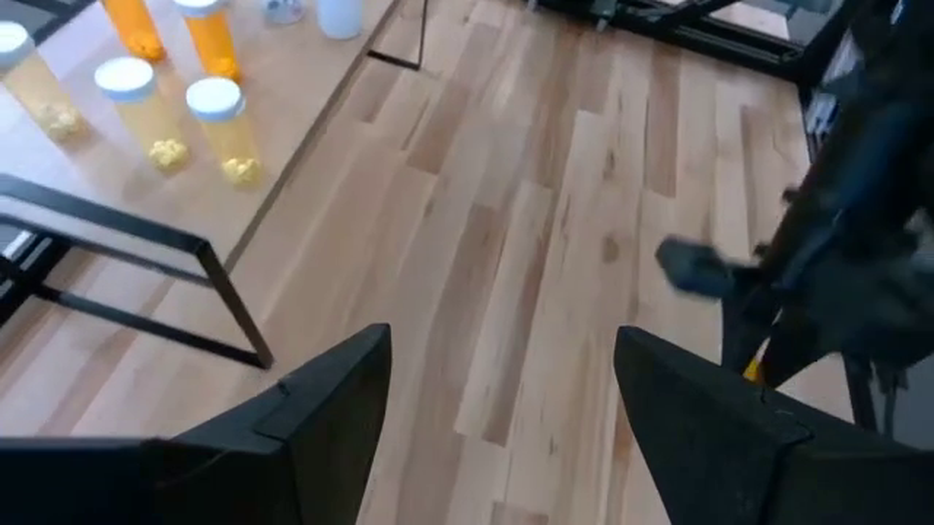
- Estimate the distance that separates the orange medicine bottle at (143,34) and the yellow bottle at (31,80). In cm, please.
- 8.5 centimeters.
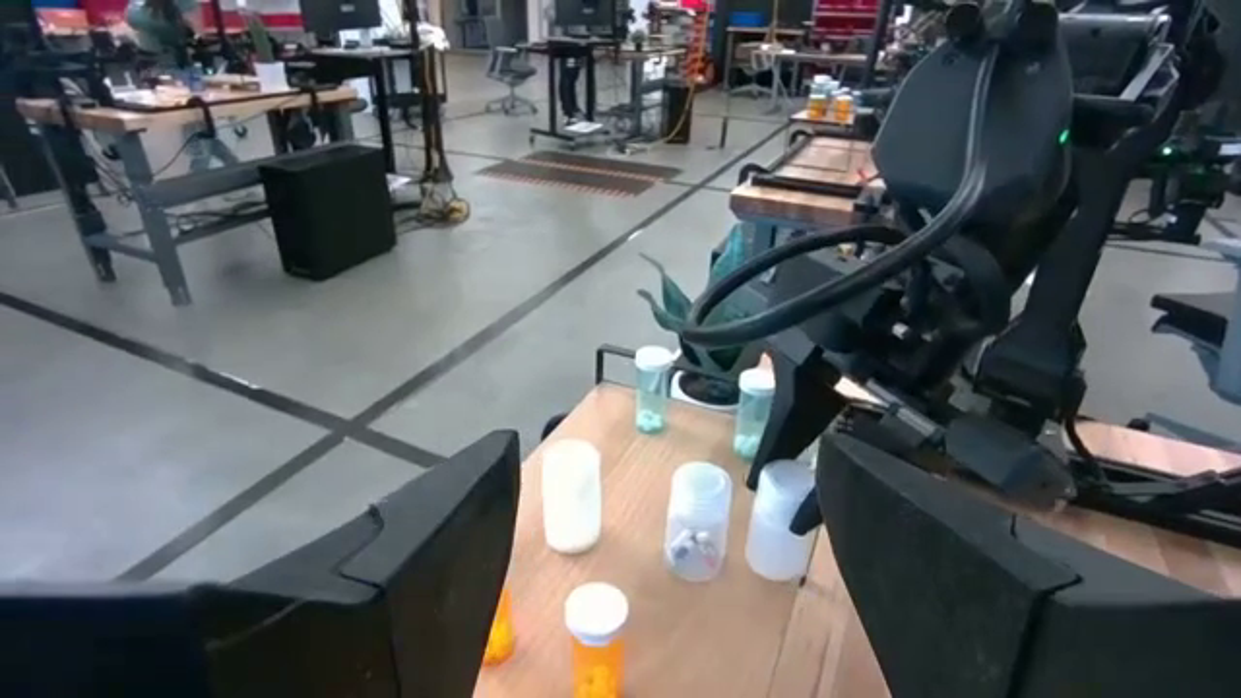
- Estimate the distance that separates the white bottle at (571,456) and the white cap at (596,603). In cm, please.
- 10.5 centimeters.
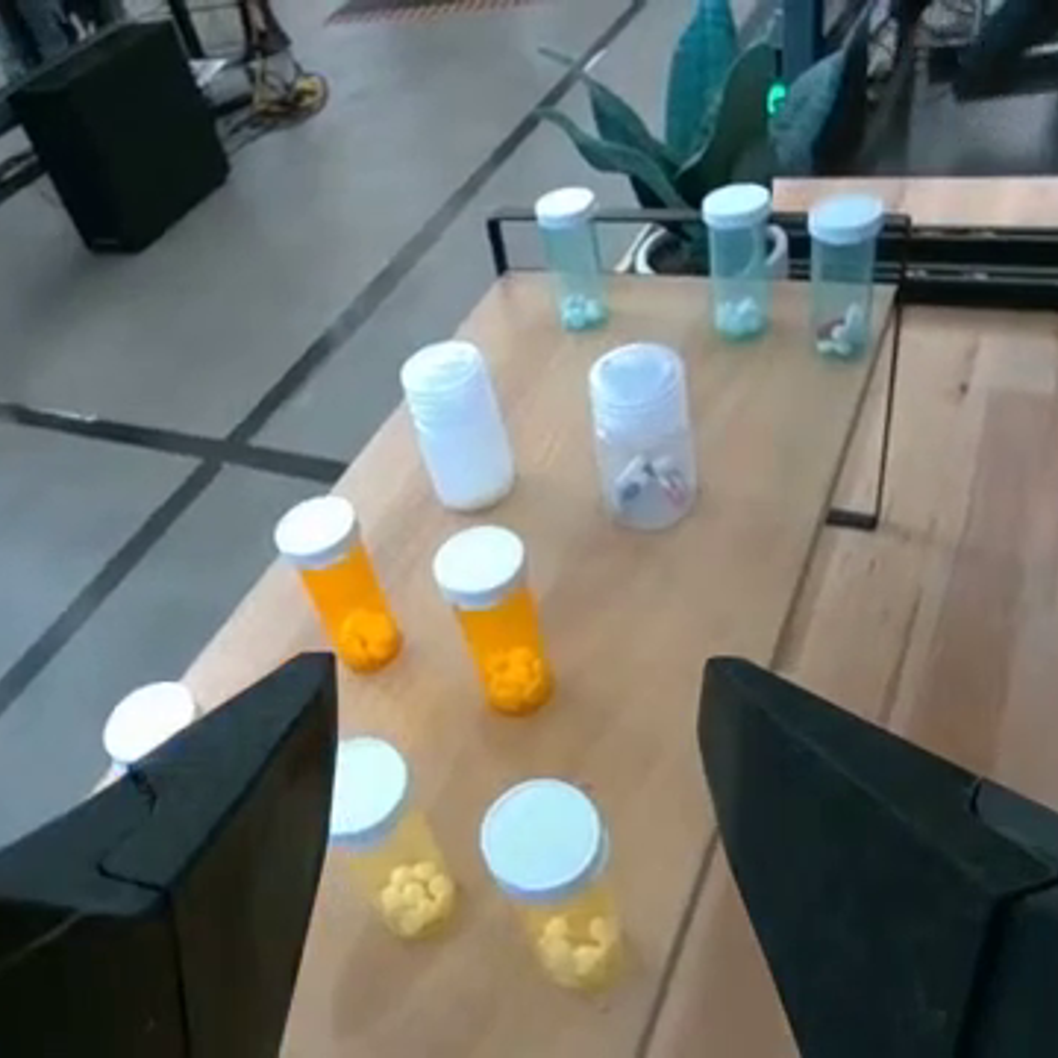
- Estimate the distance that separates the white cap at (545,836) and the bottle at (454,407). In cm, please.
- 19.1 centimeters.
